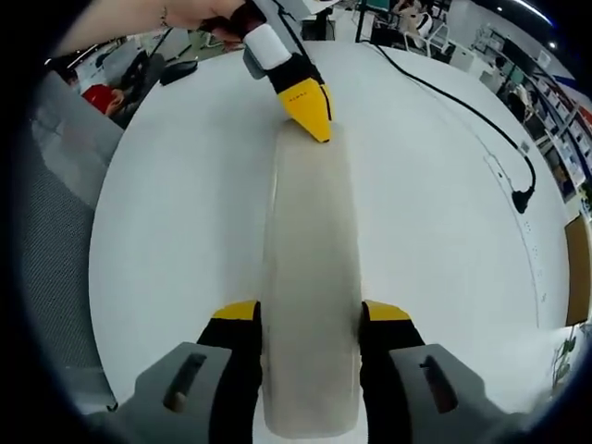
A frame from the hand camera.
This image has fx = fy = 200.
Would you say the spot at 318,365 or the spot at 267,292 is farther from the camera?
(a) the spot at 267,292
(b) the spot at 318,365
a
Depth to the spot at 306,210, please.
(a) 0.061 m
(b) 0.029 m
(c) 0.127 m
c
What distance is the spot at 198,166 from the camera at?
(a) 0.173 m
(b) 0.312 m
a
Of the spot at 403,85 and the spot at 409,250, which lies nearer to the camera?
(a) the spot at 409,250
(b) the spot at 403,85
a
